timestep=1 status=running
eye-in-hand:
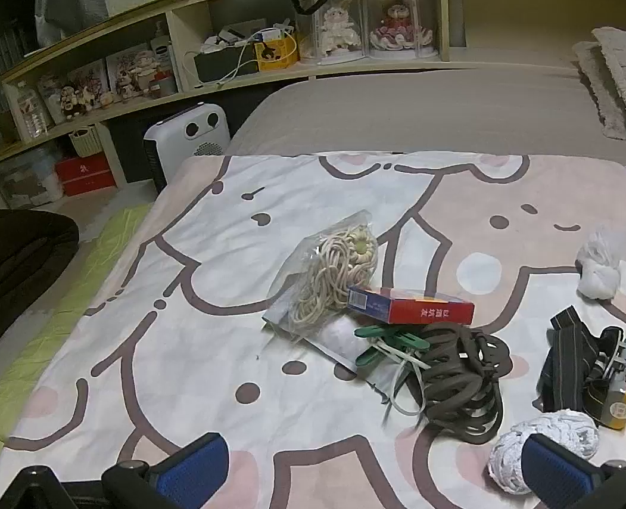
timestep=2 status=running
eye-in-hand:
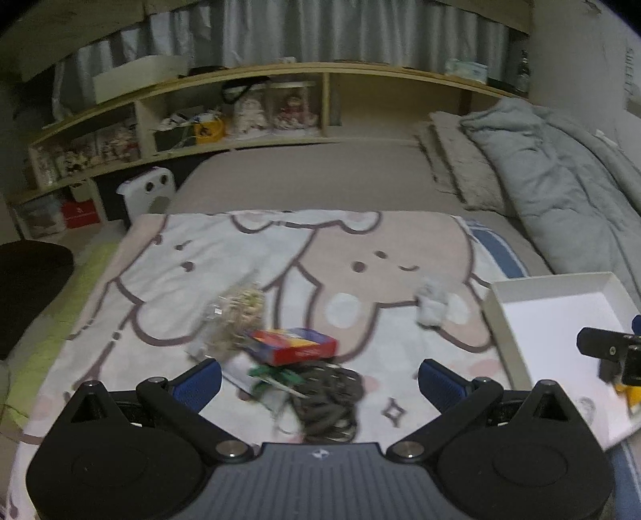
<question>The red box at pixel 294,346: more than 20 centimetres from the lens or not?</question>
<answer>yes</answer>
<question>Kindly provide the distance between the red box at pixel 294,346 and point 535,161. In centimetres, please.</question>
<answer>74 centimetres</answer>
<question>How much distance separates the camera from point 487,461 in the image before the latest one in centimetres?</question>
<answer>26 centimetres</answer>
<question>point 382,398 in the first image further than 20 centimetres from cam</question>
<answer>yes</answer>
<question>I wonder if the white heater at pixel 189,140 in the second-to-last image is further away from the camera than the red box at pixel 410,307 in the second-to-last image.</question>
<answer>yes</answer>
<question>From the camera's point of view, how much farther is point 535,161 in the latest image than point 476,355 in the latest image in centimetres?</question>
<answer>21 centimetres</answer>
